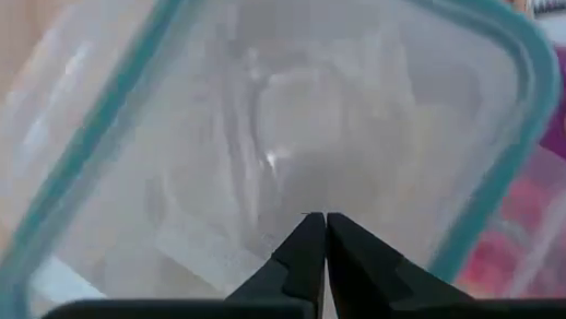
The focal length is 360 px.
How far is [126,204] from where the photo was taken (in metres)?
0.191

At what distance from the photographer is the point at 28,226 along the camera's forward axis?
196mm

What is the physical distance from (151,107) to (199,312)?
0.183 meters

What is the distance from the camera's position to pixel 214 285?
17.7 centimetres

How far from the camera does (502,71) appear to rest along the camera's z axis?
178 millimetres

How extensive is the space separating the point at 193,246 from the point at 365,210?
0.089 m

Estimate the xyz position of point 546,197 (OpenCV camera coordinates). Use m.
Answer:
(0.126, 0.018, 0.163)

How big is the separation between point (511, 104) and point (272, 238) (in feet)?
0.454

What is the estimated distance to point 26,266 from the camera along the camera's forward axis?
0.192m

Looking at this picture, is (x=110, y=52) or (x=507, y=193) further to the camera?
(x=110, y=52)

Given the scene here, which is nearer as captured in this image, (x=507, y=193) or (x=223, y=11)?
(x=507, y=193)

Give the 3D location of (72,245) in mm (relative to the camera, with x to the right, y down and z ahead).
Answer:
(-113, 46, 192)

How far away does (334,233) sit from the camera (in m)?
0.088

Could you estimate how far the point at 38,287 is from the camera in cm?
18.9

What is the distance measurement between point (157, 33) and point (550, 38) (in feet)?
0.690

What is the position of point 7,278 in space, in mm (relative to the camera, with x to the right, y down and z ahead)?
(-148, 64, 192)

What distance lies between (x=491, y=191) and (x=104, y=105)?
0.210m

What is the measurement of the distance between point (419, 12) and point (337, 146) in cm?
8.7

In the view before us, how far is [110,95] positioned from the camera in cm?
20.3

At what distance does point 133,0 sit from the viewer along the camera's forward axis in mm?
211
